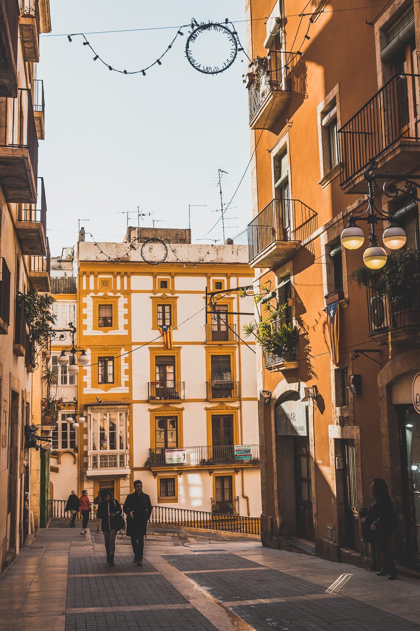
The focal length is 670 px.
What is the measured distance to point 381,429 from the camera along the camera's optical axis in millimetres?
11852

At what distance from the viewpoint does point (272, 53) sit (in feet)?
61.0

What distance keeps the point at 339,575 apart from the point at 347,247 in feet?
18.2

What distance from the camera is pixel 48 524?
28.9m

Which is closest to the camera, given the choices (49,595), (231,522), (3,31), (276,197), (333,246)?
(3,31)

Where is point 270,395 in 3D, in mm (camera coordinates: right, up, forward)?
(1698, -2236, 18922)

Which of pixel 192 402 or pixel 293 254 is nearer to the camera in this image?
pixel 293 254

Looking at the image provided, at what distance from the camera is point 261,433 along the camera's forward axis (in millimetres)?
19438

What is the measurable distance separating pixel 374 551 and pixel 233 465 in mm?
24883

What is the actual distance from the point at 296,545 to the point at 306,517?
2.67 ft

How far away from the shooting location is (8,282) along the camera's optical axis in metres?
11.7

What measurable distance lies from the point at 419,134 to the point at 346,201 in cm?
333

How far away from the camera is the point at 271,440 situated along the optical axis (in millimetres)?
18734

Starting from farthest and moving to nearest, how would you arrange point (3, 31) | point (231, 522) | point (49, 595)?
1. point (231, 522)
2. point (49, 595)
3. point (3, 31)

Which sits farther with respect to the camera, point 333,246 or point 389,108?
point 333,246

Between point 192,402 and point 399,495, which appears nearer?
point 399,495

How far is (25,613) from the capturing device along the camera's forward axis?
856 cm

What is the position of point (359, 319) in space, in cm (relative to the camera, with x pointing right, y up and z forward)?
(286, -9, 1291)

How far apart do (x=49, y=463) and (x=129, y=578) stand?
21059 millimetres

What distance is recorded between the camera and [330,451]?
14289 mm

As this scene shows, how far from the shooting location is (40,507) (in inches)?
1046

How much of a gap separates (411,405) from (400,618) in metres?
4.08

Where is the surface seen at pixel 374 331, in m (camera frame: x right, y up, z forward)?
(2.69, -0.26, 10.99)
